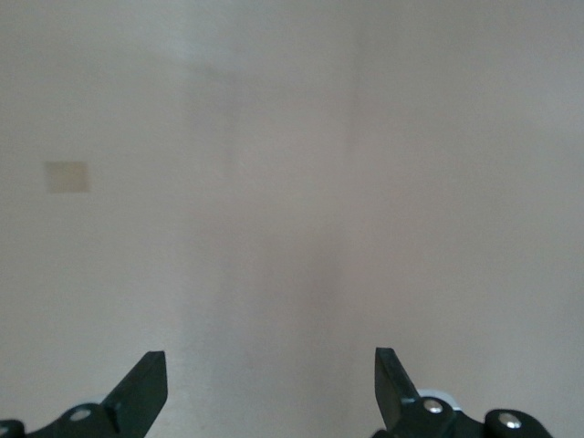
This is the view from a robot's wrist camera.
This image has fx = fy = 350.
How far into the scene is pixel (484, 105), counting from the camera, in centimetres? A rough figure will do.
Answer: 32 centimetres
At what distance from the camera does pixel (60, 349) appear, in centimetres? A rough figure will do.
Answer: 29 centimetres
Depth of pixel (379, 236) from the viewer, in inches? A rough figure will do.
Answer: 13 inches
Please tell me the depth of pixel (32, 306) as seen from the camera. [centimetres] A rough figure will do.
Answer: 28 centimetres
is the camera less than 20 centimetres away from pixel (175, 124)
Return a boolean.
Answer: False
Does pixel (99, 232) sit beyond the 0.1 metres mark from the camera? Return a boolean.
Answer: True
